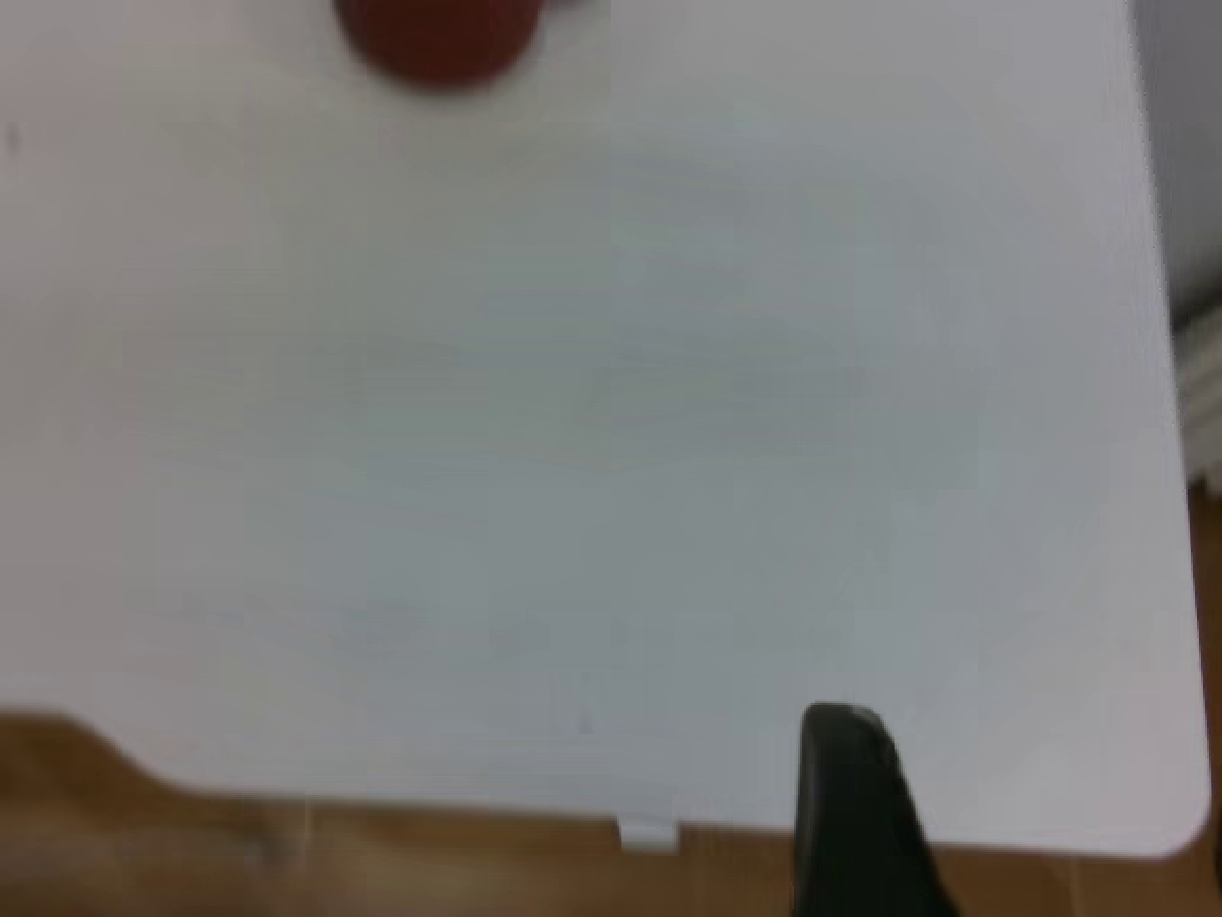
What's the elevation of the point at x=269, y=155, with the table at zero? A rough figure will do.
Its height is 0 cm.
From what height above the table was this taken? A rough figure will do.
It's 46 cm up.
